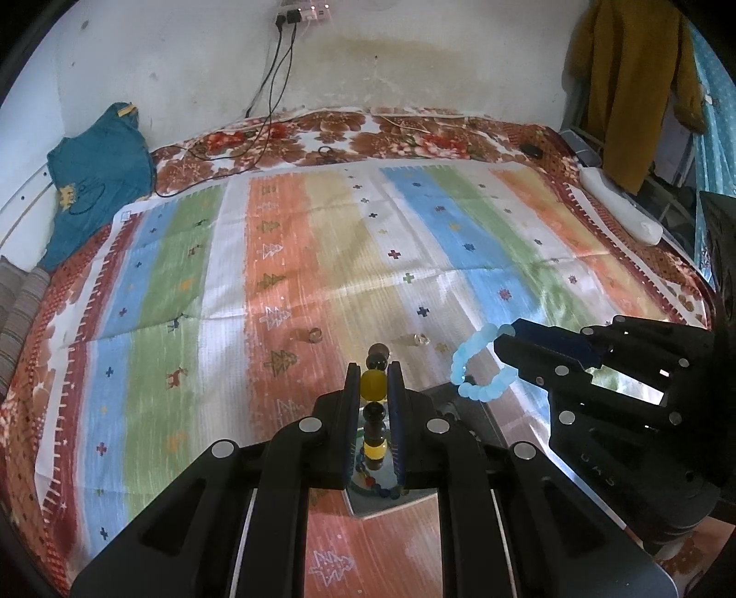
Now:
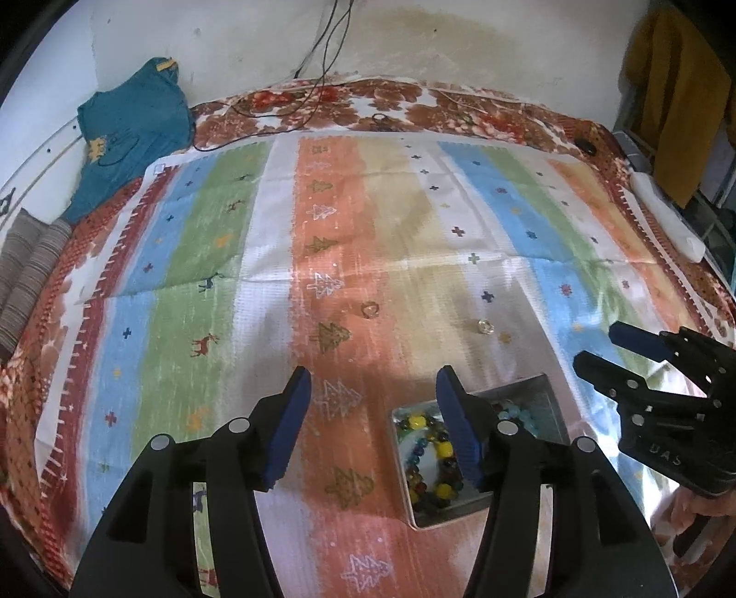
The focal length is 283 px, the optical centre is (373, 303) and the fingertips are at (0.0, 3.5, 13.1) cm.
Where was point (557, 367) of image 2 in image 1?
[495, 371]
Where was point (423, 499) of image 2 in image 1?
[377, 497]
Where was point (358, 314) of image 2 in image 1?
[304, 340]
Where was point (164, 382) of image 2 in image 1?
[145, 413]
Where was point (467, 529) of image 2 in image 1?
[419, 524]
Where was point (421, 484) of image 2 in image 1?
[374, 484]
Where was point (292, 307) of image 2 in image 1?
[248, 339]
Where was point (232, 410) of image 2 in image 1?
[203, 432]
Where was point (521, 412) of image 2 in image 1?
[460, 415]
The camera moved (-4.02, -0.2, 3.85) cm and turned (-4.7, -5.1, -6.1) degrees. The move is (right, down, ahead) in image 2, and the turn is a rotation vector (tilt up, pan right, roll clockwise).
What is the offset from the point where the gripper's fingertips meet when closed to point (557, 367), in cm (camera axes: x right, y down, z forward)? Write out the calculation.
Same point in image 1: (495, 371)
Lens distortion: too large to triangulate
Depth ~ 25.9 cm
Right of the camera ~ 20.4 cm
Down from the camera ~ 7.1 cm
Offset = (right, down, depth) - fingertips = (20.4, 7.1, 25.9) - (0.0, 3.5, 13.1) = (20.4, 3.6, 12.8) cm
Between the fingers? no
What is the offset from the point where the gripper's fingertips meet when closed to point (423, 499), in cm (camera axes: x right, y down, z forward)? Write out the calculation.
Same point in image 1: (377, 497)
Lens distortion: too large to triangulate
Depth ~ 18.5 cm
Right of the camera ~ 4.1 cm
Down from the camera ~ 15.7 cm
Offset = (right, down, depth) - fingertips = (4.1, 15.7, 18.5) - (0.0, 3.5, 13.1) = (4.1, 12.2, 5.4) cm
Between the fingers? no
